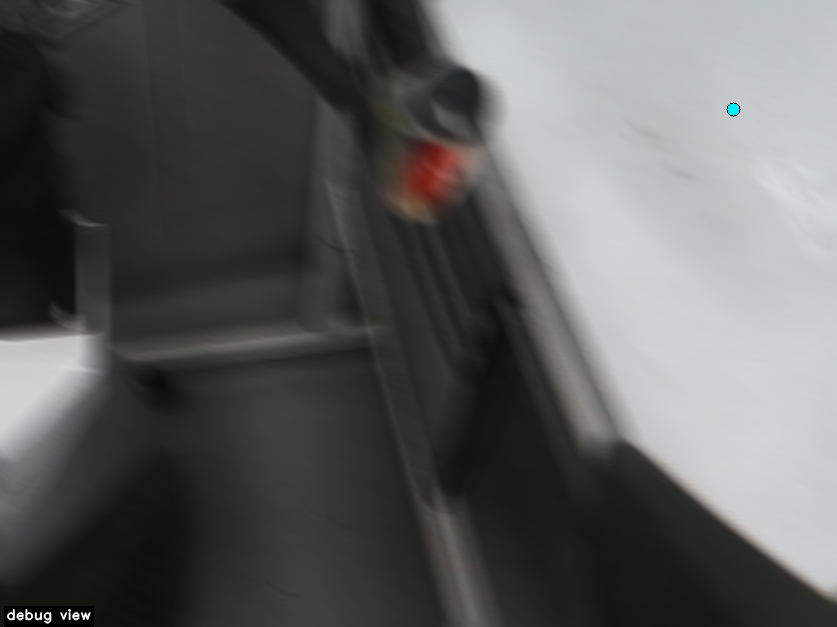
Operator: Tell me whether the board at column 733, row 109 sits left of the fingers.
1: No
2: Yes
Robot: 1
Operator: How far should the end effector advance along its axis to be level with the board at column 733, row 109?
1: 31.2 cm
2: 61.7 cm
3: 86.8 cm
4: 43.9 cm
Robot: 1
